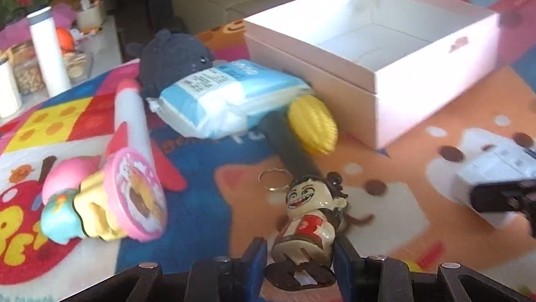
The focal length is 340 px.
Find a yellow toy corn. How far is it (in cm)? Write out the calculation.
Position in the image: (312, 122)
Endpoints: (295, 136), (331, 115)
Size in the image = √((331 - 295)² + (136 - 115)²) = 42 px
True size ≈ 3.0 cm
Depth = focal length × true size / size in the image = 340 × 3.0 / 42 = 24.3 cm
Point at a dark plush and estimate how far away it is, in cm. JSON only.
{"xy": [170, 57], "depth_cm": 28.3}
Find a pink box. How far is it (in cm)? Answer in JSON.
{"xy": [384, 53], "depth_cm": 37.9}
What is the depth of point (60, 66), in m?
0.63
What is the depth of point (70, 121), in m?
0.30
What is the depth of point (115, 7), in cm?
321.7
